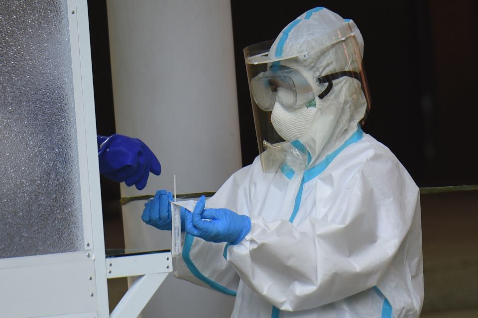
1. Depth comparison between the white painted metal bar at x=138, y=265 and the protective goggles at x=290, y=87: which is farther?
protective goggles
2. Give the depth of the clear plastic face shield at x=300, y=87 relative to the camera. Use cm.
190.2
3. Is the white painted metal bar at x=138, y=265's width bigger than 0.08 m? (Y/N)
N.
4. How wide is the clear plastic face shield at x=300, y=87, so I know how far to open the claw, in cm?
29.0
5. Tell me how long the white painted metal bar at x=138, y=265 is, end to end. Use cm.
12.1
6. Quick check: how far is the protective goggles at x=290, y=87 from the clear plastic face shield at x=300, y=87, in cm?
2.3
